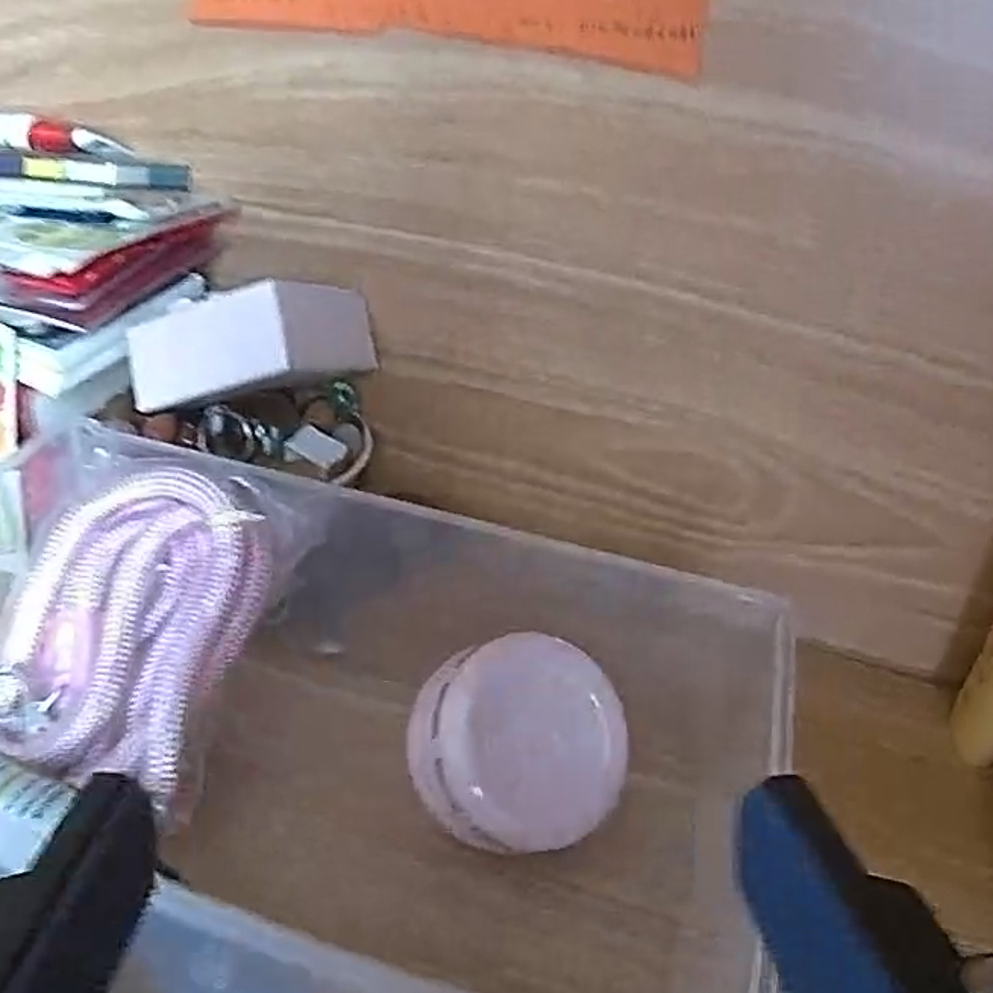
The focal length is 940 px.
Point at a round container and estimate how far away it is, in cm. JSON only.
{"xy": [519, 746], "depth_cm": 25.0}
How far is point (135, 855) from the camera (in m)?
0.10
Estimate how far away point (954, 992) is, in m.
0.07
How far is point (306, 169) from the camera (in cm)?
35.9
